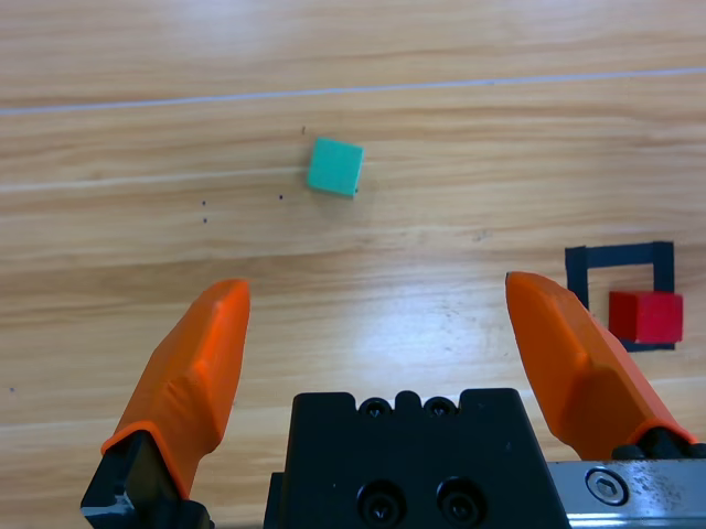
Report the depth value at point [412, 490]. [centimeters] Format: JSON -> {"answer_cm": 6}
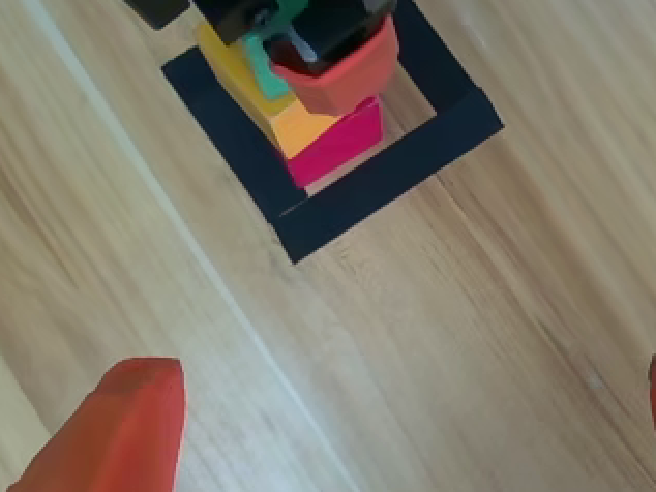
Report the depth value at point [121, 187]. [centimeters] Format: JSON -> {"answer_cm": 35}
